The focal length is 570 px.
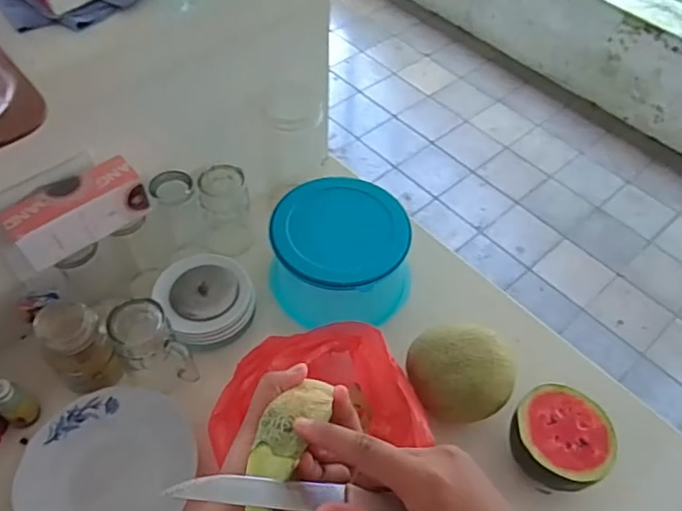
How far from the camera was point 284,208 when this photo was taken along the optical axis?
31.33 inches

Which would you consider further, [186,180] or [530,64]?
[530,64]

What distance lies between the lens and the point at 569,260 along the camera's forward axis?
1980 mm

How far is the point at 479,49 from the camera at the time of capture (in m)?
2.718

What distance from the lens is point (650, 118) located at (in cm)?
237.8

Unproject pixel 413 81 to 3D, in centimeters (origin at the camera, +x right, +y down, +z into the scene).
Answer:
(33.0, -78.8, 257.3)

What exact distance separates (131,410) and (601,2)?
2.332m

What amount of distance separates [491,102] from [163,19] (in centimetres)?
201.9

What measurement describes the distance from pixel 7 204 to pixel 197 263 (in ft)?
0.843

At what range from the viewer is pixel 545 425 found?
661 millimetres

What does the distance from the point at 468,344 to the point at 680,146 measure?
7.048 ft

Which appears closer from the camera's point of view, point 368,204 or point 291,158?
point 368,204

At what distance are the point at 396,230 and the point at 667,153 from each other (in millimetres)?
2079

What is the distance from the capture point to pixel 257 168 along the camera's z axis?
34.96 inches

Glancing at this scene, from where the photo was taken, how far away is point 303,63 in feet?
2.709

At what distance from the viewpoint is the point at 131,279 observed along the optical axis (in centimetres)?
85.8

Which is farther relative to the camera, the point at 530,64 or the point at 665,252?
the point at 530,64

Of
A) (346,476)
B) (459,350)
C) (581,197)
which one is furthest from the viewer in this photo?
(581,197)

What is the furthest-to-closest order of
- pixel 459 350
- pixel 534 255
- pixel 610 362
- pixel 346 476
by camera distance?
pixel 534 255 > pixel 610 362 > pixel 459 350 > pixel 346 476

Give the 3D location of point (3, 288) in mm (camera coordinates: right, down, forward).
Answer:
(-439, 43, 740)

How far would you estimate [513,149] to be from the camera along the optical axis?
90.71 inches

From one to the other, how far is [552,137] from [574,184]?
0.825 feet

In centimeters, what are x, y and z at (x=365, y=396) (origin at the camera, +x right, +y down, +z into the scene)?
(3.1, 17.5, 70.5)
